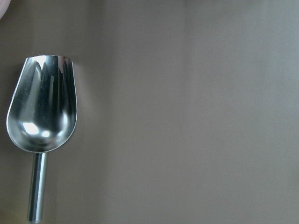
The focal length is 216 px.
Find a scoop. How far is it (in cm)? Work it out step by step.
Location: (42, 112)
Edge pixels: (6, 126), (62, 144)
Apparent size = sqrt((62 - 6)^2 + (144 - 126)^2) = 59 px
True size: about 8.0 cm
Distance = focal length * true size / apparent size = 216 * 8.0 / 59 = 29.3 cm
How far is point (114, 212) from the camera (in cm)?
35.1
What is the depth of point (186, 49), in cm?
34.5
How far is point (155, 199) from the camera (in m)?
0.352
